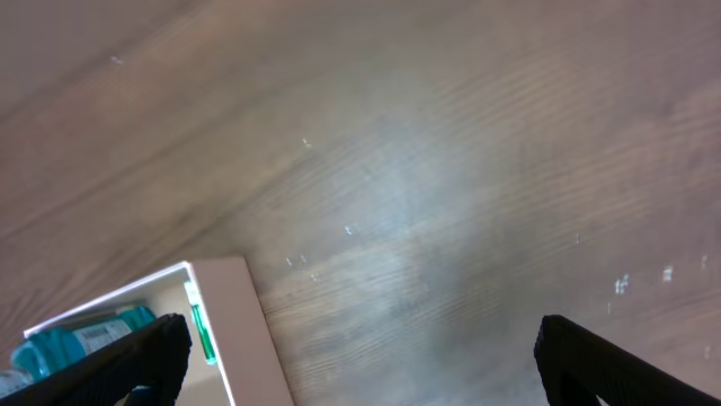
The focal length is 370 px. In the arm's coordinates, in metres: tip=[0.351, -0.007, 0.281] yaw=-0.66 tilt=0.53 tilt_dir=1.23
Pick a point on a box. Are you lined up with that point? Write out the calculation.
Box: at (243, 381)
Spot straight below the gripper: (408, 255)
Gap right in the picture ≈ -0.140 m
Gap up in the picture ≈ -0.109 m
Picture right, in the arm's axes = (cos(yaw), sin(yaw)) = (cos(-0.66), sin(-0.66)) = (0.790, -0.613)
Picture up, in the arm's axes = (-sin(yaw), cos(yaw)) = (0.613, 0.790)
Move = gap right × picture right + gap up × picture up = -0.140 × (0.790, -0.613) + (-0.109) × (0.613, 0.790) = (-0.177, 0.000) m
New position = tip + move = (0.351, -0.007) + (-0.177, 0.000) = (0.174, -0.007) m
Distance to move = √((-0.177)² + 0.000²) = 0.177 m
Lined up (within 0.02 m)? 0.177 ≥ 0.02, so no
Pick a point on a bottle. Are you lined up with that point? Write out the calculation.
Bottle: at (56, 347)
Spot straight below the gripper: (408, 255)
Gap right in the picture ≈ -0.297 m
Gap up in the picture ≈ -0.079 m
Picture right, in the arm's axes = (cos(yaw), sin(yaw)) = (cos(-0.66), sin(-0.66)) = (0.790, -0.613)
Picture up, in the arm's axes = (-sin(yaw), cos(yaw)) = (0.613, 0.790)
Move = gap right × picture right + gap up × picture up = -0.297 × (0.790, -0.613) + (-0.079) × (0.613, 0.790) = (-0.283, 0.120) m
New position = tip + move = (0.351, -0.007) + (-0.283, 0.120) = (0.068, 0.113) m
Distance to move = √((-0.283)² + 0.120²) = 0.307 m
Lined up (within 0.02 m)? 0.307 ≥ 0.02, so no
